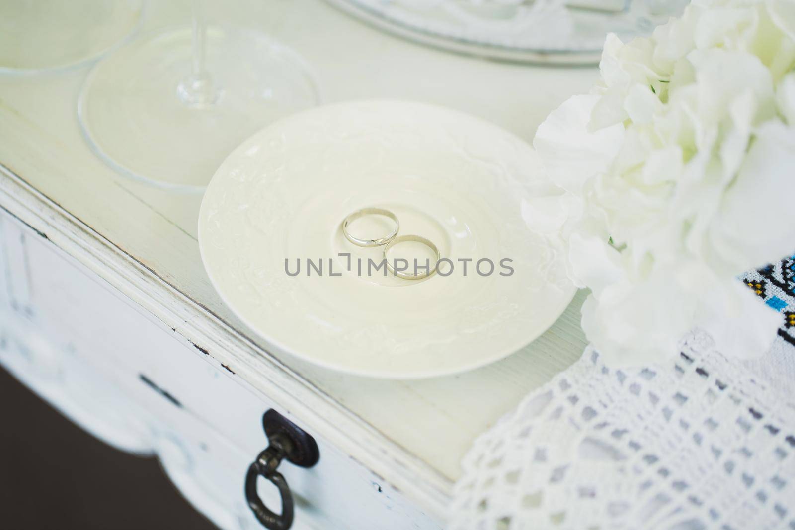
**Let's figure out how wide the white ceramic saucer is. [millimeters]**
About 137 millimeters

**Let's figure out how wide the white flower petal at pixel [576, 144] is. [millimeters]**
About 30 millimeters

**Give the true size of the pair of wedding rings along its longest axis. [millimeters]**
About 37 millimeters

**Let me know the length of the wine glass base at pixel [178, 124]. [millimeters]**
About 100 millimeters

